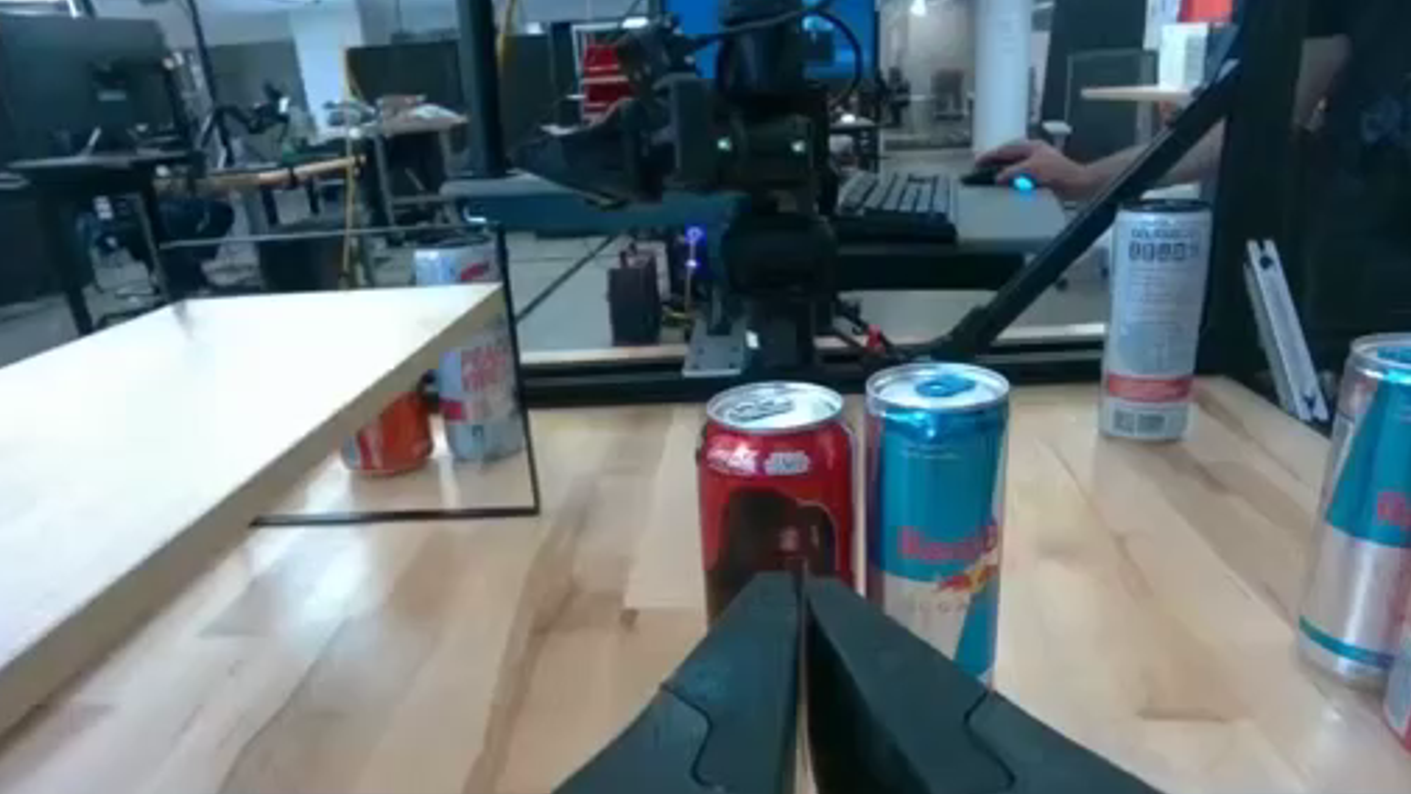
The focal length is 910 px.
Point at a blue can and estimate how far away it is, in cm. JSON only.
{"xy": [940, 403], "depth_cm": 31.9}
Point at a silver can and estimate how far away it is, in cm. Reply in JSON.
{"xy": [1163, 225], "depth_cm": 55.5}
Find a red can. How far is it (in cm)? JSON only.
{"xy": [778, 451], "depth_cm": 33.6}
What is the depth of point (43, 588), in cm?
20.4
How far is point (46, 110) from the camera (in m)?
3.466
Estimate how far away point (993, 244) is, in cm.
101.7
